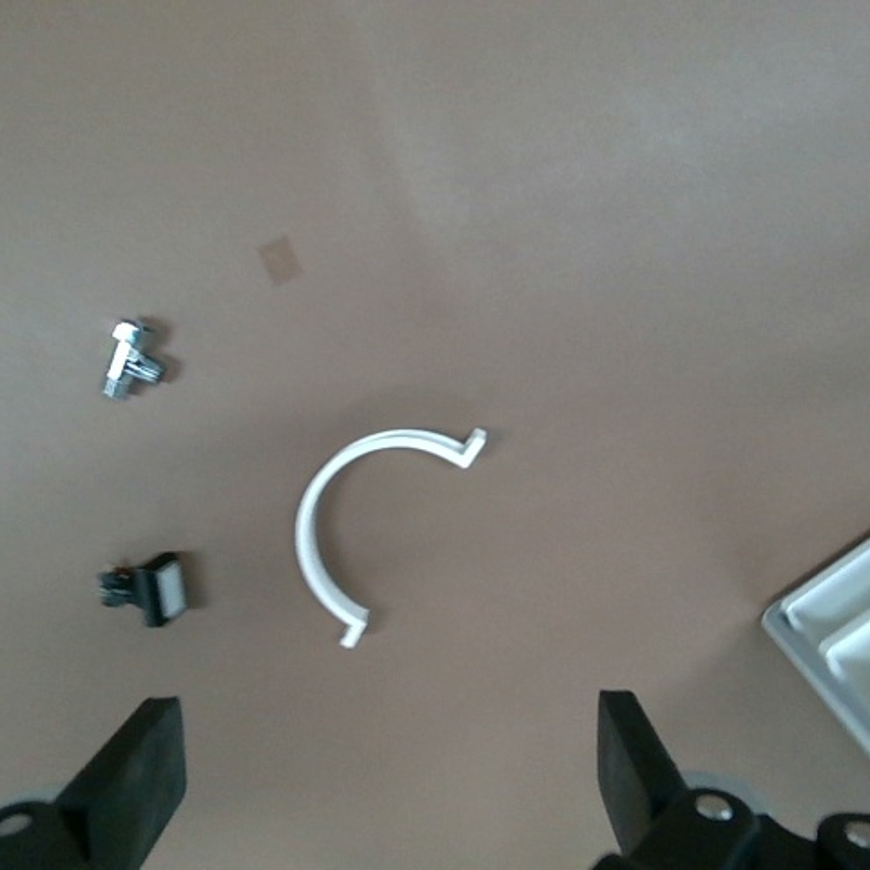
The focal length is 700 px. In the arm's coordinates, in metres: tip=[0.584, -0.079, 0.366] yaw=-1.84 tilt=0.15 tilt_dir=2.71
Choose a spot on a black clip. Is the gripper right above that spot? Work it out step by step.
Black clip: pixel (147, 591)
Where the gripper would land: (436, 408)
Offset right in the picture ≈ -0.221 m
Offset up in the picture ≈ -0.129 m
Picture right, in the arm's axes = (cos(yaw), sin(yaw)) = (cos(-1.84), sin(-1.84)) = (-0.266, -0.964)
Picture up, in the arm's axes = (-sin(yaw), cos(yaw)) = (0.964, -0.266)
Move = offset right × picture right + offset up × picture up = -0.221 × (-0.266, -0.964) + (-0.129) × (0.964, -0.266) = (-0.066, 0.247) m
New position = tip + move = (0.584, -0.079) + (-0.066, 0.247) = (0.518, 0.168) m
Length of the move = √((-0.066)² + 0.247²) = 0.256 m
Lined up (within 0.02 m)? 0.256 ≥ 0.02, so no
